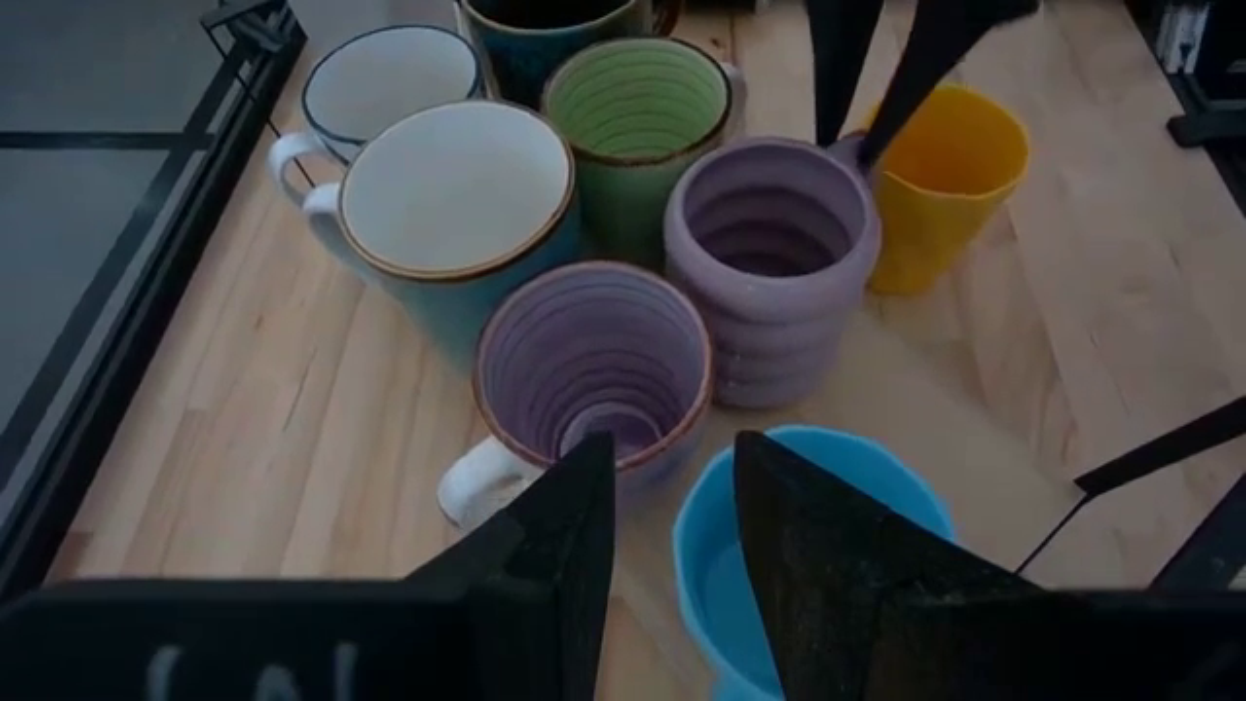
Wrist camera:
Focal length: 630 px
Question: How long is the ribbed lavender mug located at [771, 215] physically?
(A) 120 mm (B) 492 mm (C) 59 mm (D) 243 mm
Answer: (A)

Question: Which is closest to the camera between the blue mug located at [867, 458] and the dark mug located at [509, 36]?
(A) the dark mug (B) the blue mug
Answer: (B)

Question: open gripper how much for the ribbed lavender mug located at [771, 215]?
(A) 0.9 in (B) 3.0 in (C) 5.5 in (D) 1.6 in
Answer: (B)

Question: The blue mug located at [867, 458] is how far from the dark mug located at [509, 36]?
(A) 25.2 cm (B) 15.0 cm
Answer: (A)

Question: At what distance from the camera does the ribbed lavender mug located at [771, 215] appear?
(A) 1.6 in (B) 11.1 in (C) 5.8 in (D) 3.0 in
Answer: (B)

